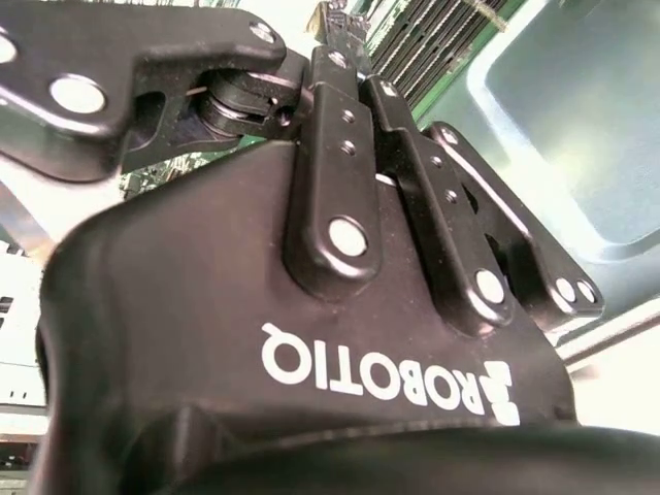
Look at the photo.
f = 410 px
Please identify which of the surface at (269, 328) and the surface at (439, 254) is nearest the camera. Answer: The surface at (269, 328)
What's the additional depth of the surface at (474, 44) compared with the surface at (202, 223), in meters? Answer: 0.133 m
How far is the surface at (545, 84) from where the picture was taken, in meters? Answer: 0.185 m
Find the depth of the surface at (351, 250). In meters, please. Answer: 0.071 m
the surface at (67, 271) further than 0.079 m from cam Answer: No
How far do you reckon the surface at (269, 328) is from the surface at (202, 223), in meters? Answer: 0.022 m
